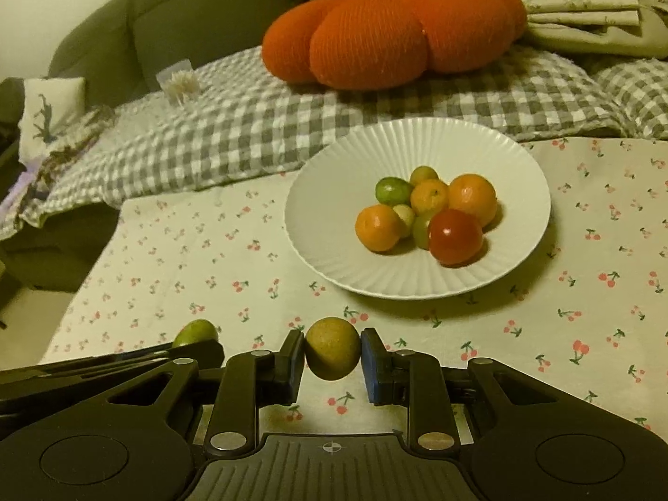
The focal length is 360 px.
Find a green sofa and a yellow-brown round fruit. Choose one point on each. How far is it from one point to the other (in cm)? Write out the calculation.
Green sofa: pixel (199, 5), depth ≈ 76.0 cm
Yellow-brown round fruit: pixel (332, 354), depth ≈ 12.4 cm
Offset in the image plane ≈ 81.5 cm
Depth offset = 76.0 - 12.4 = 63.6 cm
Total distance = sqrt(offset in the image plane^2 + depth offset^2) = sqrt(81.5^2 + 63.6^2) = 103.4 cm
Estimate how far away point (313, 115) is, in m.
0.392
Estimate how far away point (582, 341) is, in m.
0.184
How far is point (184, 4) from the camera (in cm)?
77.0
